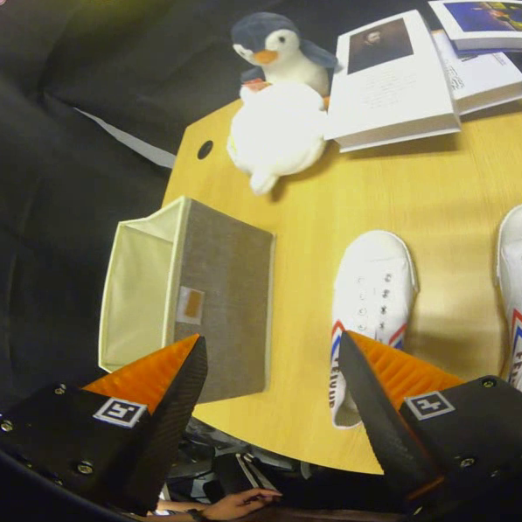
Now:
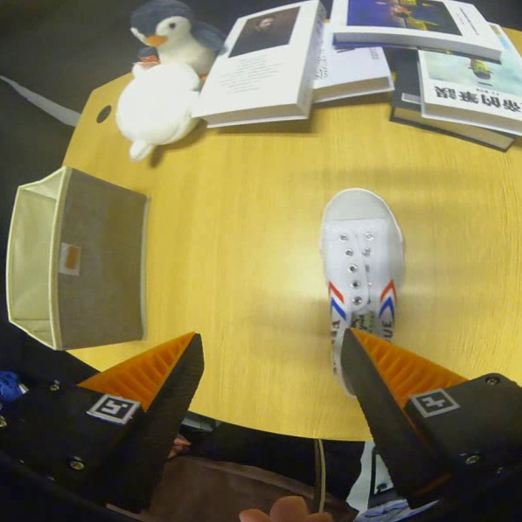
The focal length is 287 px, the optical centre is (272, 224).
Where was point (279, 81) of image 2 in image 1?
[421, 92]
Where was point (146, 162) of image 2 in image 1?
[268, 196]
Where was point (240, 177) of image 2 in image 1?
[389, 205]
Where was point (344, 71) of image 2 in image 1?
[478, 79]
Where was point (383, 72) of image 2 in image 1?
[517, 76]
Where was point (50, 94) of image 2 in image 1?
[139, 133]
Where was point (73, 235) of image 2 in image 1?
[194, 278]
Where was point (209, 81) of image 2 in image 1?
[334, 100]
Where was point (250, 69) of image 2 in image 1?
[381, 83]
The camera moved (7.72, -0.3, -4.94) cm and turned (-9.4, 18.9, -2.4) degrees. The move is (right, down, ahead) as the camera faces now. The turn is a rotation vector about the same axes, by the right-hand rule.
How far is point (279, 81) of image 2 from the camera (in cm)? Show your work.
In image 1: (421, 92)
Lens distortion: too large to triangulate
Estimated depth ≈ 31.1 cm
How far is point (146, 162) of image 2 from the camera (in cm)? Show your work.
In image 1: (268, 196)
Lens distortion: too large to triangulate
Estimated depth ≈ 48.8 cm
